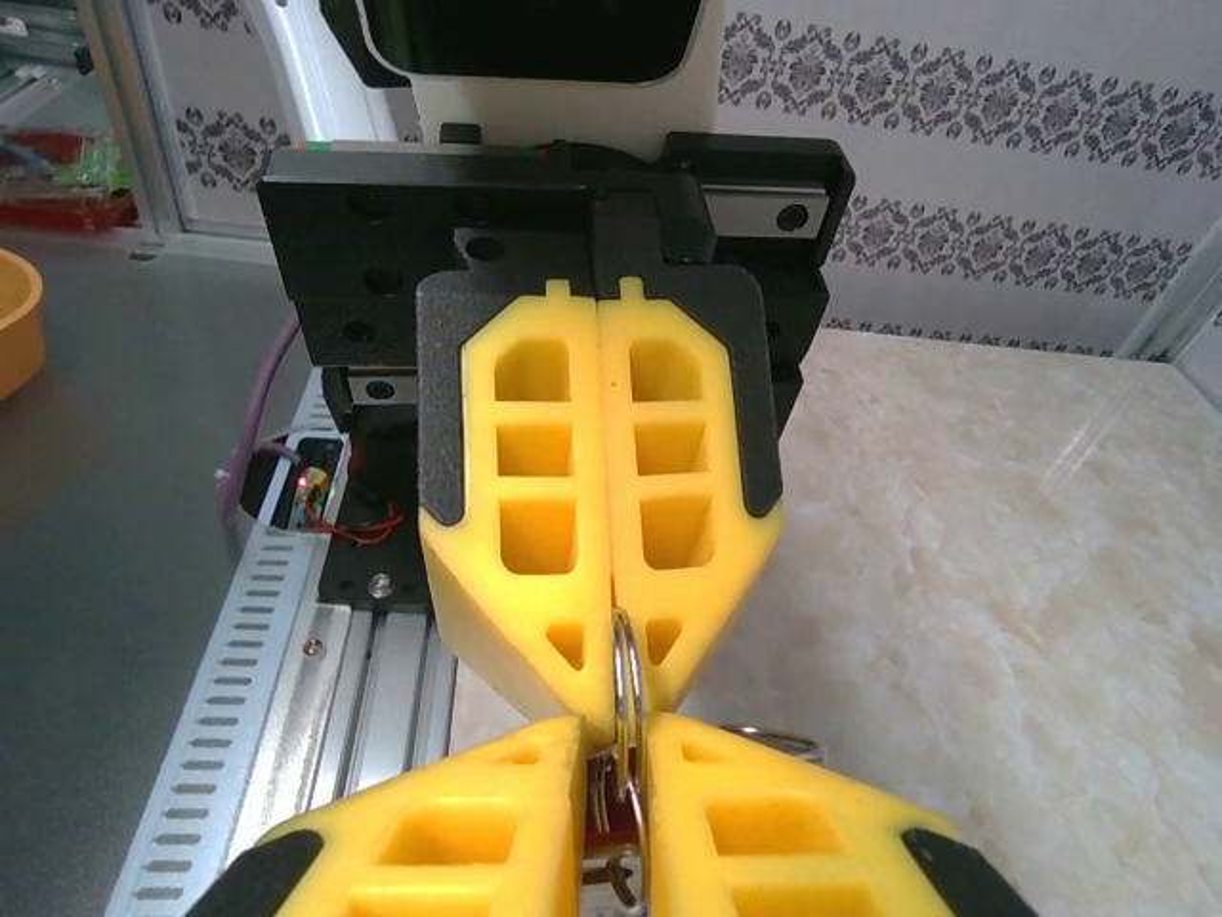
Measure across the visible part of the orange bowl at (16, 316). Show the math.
Physical span ≈ 8.3 cm
Edges: (22, 258), (22, 386)
Span in the image = 386 - 258 = 128 px
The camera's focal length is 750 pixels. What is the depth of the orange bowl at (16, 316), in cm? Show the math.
Depth = focal length × physical span / span in the image = 750 × 8.3 / 128 = 48.6 cm
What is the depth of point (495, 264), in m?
0.117
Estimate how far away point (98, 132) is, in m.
0.727
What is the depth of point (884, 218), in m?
0.728
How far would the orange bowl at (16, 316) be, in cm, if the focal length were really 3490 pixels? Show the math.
Depth = focal length × physical span / span in the image = 3490 × 8.3 / 128 = 226.3 cm
